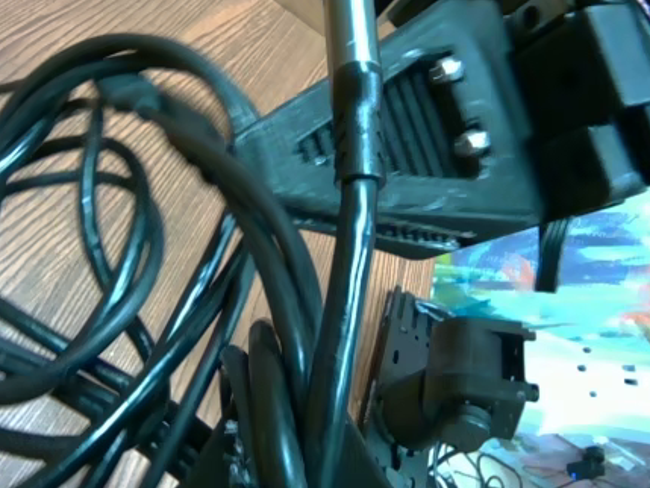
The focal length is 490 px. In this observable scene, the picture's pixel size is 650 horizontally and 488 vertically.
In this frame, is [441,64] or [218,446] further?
[441,64]

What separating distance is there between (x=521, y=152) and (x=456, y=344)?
262mm

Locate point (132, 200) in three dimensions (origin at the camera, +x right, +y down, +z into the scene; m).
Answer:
(-0.183, -0.041, 0.458)

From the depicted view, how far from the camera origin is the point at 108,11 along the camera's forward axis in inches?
22.38

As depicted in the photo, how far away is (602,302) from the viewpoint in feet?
3.409

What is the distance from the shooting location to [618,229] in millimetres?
953

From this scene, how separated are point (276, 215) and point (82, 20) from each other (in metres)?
0.570

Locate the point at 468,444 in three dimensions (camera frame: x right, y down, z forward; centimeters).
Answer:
(10.4, 14.6, 36.4)

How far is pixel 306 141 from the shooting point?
0.119 meters

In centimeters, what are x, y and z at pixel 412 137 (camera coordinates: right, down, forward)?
(2.3, -2.9, 13.3)

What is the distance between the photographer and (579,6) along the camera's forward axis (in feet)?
0.416

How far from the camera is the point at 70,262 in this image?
1.307 feet

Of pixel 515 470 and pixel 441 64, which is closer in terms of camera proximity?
pixel 441 64

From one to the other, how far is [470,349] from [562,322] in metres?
0.841

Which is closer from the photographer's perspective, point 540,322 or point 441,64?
point 441,64

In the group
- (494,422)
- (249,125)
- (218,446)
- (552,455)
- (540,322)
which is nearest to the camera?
(218,446)

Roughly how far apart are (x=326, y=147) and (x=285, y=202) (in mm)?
17

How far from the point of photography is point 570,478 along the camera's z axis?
1469 mm

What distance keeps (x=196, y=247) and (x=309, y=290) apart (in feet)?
1.312

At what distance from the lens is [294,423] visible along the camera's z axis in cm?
7.8

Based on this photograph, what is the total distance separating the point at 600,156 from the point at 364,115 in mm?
68

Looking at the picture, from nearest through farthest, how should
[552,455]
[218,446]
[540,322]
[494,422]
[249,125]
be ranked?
[218,446] → [249,125] → [494,422] → [540,322] → [552,455]

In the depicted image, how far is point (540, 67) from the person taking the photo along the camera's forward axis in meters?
0.133
